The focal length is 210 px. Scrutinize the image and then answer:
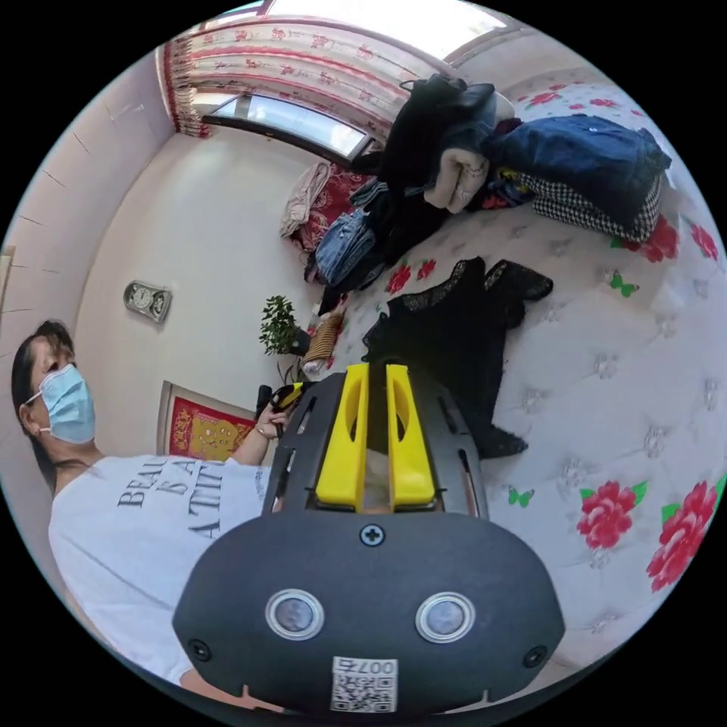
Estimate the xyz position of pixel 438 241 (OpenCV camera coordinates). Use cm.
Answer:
(26.7, -46.8, 66.7)

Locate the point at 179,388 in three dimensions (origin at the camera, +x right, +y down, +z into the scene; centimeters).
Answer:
(-193.5, 18.6, 173.1)

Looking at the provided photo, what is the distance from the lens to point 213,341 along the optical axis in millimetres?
1659

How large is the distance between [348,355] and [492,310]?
0.687 meters

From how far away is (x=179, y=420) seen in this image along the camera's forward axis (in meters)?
1.801

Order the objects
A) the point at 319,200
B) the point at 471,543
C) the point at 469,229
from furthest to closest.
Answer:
the point at 319,200
the point at 469,229
the point at 471,543

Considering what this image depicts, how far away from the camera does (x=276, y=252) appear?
1.677 metres

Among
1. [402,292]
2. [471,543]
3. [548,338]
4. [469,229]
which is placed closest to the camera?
[471,543]

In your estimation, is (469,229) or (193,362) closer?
(469,229)

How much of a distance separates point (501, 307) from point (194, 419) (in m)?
2.696

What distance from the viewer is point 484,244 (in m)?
0.464

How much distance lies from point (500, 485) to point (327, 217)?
70.60 inches

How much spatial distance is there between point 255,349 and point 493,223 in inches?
77.09

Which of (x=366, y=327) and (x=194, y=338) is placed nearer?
(x=366, y=327)

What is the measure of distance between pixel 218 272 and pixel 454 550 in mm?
2194

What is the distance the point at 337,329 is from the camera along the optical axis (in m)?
1.241

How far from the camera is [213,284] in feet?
5.029

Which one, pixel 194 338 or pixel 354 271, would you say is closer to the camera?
pixel 354 271

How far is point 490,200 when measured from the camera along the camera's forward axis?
431 mm

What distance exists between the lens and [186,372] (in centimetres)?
161.9

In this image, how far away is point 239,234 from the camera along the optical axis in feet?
4.902

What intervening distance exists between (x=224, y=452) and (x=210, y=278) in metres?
1.863

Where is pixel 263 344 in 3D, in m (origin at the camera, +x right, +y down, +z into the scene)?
(-0.938, -0.248, 1.836)
